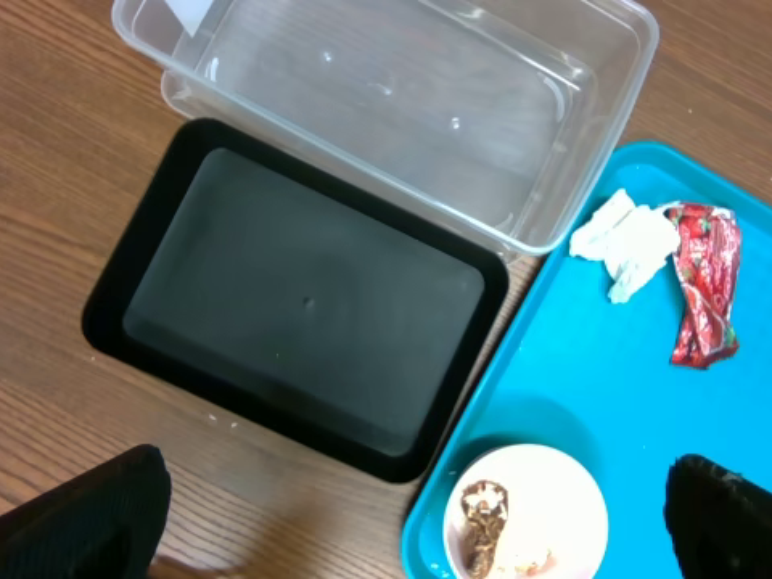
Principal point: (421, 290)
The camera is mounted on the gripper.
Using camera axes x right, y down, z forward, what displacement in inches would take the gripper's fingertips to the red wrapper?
(9.2, -2.3, 12.9)
